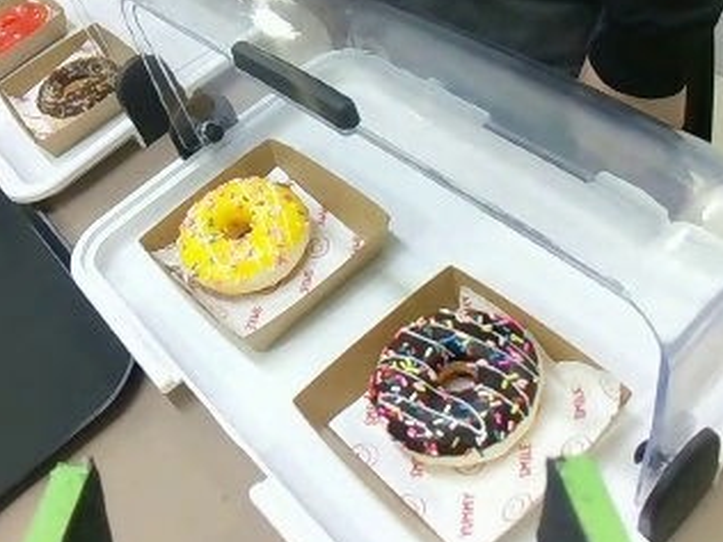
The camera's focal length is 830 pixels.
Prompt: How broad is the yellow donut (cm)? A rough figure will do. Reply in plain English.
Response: To fit around the yellow donut, the fingers should spread 9 cm.

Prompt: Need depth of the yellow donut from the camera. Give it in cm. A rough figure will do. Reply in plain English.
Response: Seen from the camera, the yellow donut lies at a depth of 56 cm.

